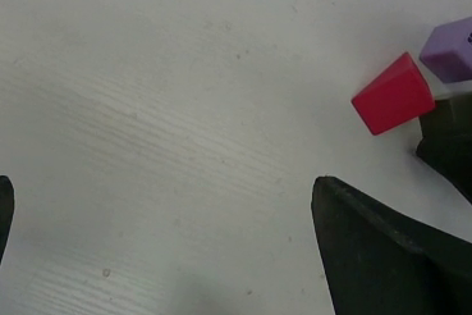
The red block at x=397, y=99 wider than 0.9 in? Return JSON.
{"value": true}
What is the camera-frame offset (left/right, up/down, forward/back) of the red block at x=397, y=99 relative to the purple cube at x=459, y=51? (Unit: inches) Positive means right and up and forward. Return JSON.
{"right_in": -1.6, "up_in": -1.2, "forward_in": -0.2}
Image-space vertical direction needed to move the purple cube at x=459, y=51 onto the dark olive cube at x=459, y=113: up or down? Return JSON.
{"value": "down"}
